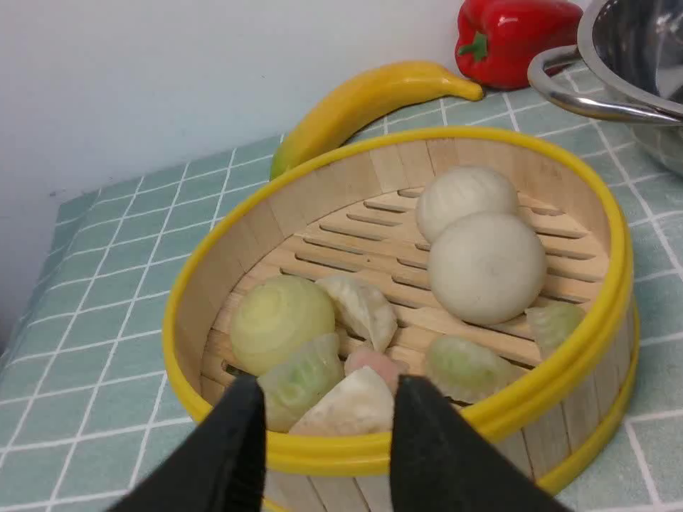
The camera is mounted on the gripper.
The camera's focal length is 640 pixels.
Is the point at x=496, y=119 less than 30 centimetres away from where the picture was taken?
No.
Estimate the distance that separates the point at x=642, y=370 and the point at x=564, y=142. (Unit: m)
0.19
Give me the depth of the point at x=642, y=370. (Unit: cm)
27
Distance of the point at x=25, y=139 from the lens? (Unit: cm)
58
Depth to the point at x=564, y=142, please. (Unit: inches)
16
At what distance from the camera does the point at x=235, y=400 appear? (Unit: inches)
4
